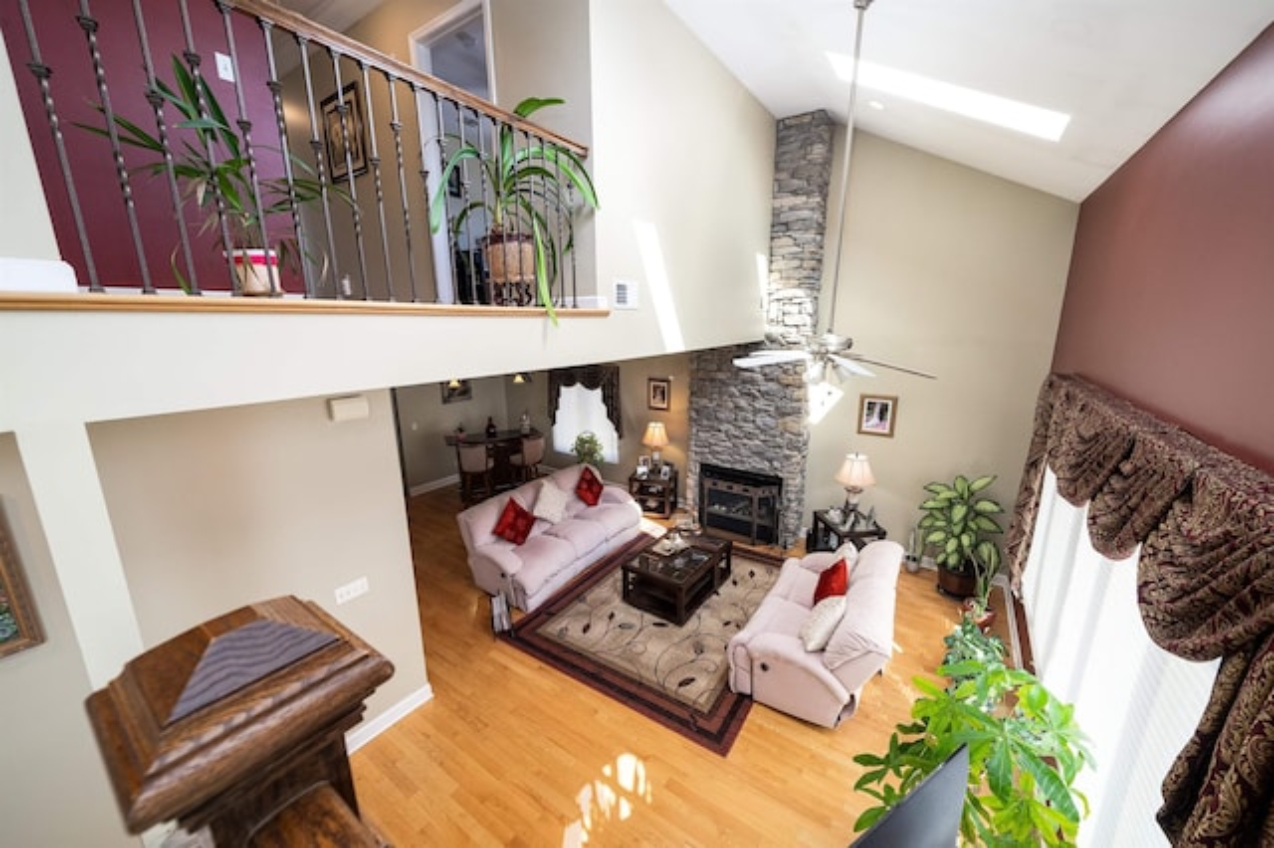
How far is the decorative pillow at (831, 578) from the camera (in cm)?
385.7
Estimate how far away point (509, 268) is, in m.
2.465
